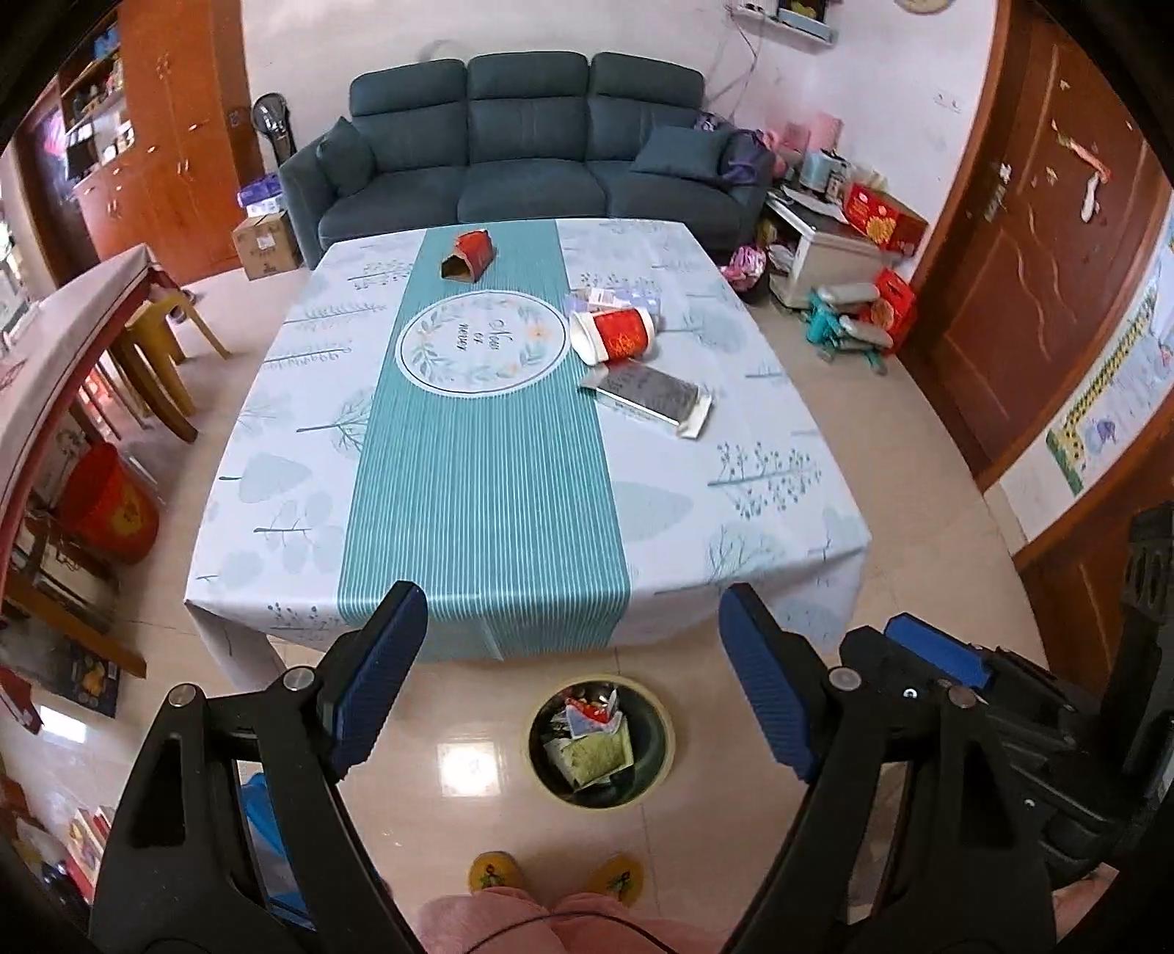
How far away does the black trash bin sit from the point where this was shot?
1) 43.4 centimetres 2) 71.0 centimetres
2
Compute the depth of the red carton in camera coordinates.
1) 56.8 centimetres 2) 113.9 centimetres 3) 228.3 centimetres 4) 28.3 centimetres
1
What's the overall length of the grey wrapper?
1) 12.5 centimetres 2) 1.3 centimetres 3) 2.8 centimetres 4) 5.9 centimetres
1
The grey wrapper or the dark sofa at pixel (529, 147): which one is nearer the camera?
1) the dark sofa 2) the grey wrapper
2
